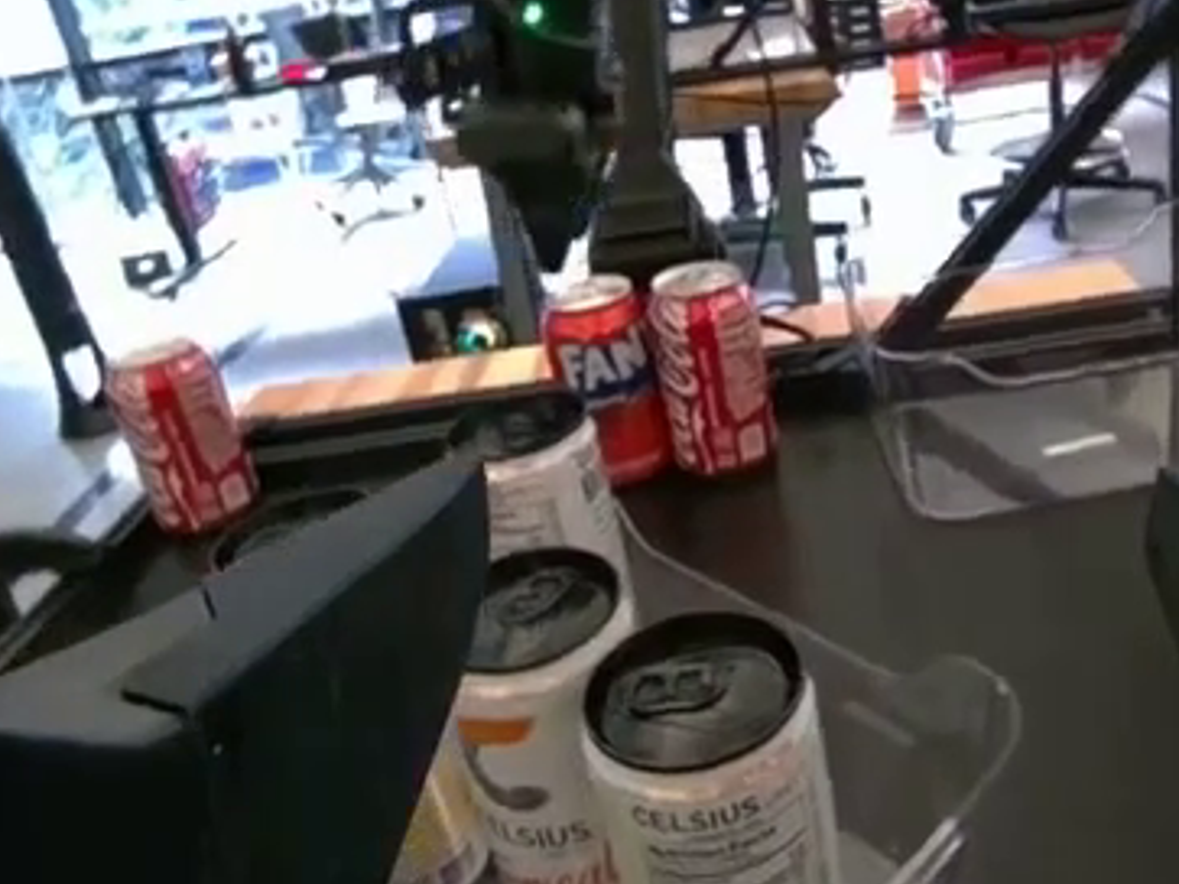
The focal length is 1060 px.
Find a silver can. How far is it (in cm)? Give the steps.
Position in the image: (699, 703)
Endpoints: (595, 780), (821, 755)
Size in the image = sqrt((821 - 595)**2 + (780 - 755)**2) = 227 px
Actual size ~ 5.2 cm
Depth = focal length * actual size / size in the image = 1060 * 5.2 / 227 = 24.3 cm
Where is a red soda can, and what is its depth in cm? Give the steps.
Position in the image: (599, 359)
Endpoints: (581, 282), (629, 481)
Size in the image = sqrt((629 - 581)**2 + (481 - 282)**2) = 205 px
Actual size ~ 12.9 cm
Depth = focal length * actual size / size in the image = 1060 * 12.9 / 205 = 66.7 cm
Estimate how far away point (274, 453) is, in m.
0.78
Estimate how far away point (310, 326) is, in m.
3.46
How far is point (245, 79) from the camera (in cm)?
381.0
